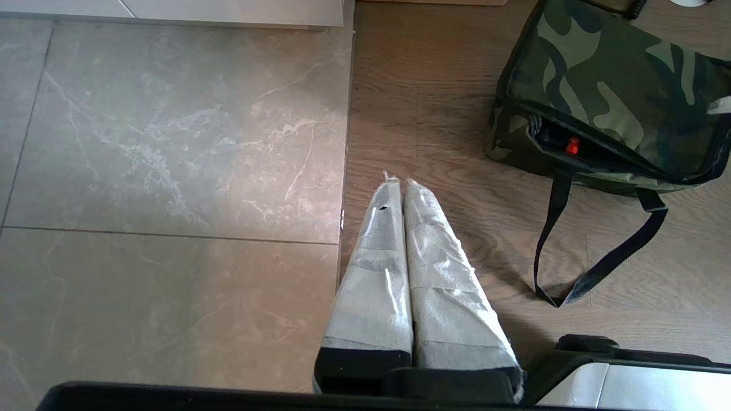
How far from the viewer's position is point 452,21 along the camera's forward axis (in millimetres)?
749

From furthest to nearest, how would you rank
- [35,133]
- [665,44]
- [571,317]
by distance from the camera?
[35,133], [571,317], [665,44]

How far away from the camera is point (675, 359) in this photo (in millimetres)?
391

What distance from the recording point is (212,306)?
2.058 ft

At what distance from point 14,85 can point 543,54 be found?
0.956m

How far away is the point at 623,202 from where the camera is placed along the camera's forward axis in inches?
26.47

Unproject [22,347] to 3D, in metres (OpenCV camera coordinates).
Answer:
(-0.581, 0.228, 0.621)

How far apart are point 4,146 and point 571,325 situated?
1.081 meters

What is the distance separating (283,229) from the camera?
0.657 m

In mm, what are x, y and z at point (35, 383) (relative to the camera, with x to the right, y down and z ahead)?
(-546, 283, 608)

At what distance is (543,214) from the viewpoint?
2.197ft

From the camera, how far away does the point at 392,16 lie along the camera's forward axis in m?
0.751

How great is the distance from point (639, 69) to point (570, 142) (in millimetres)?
133

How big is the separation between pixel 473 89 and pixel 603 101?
0.818 ft

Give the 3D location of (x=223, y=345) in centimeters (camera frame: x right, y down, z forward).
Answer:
(-23.8, 22.2, 61.3)

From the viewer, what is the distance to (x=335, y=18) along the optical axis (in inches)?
23.82

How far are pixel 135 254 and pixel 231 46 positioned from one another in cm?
43.6

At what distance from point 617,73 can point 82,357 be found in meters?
0.949

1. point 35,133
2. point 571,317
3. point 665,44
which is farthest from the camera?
point 35,133

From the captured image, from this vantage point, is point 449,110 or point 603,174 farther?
point 449,110

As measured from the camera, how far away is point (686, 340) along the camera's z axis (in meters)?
0.624

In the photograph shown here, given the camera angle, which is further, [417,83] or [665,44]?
[417,83]

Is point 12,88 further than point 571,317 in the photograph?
Yes
